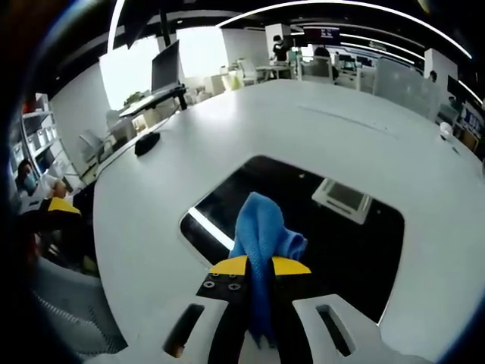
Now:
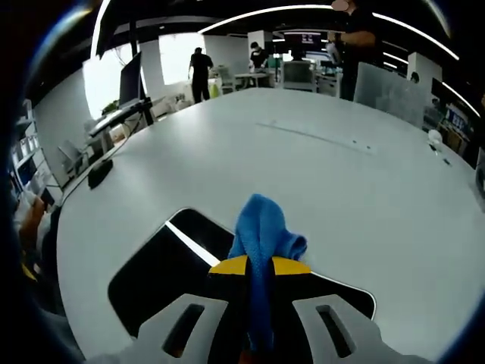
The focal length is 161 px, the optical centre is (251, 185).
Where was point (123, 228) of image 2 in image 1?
[190, 176]
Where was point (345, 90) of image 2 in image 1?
[364, 84]
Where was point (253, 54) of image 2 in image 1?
[275, 47]
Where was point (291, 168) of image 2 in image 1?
[328, 136]
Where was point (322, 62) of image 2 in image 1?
[341, 56]
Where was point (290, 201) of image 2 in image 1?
[332, 154]
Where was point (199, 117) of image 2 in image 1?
[238, 101]
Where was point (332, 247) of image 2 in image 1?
[365, 182]
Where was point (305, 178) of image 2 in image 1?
[339, 142]
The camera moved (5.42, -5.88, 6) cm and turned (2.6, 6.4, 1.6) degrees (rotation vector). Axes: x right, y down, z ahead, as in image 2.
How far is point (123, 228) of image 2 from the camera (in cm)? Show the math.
In image 1: (190, 176)
Lens distortion: too large to triangulate
Depth by eye ≈ 16.0 cm
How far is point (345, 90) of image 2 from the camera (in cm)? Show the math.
In image 1: (364, 84)
Lens distortion: too large to triangulate
Depth by eye ≈ 106.1 cm
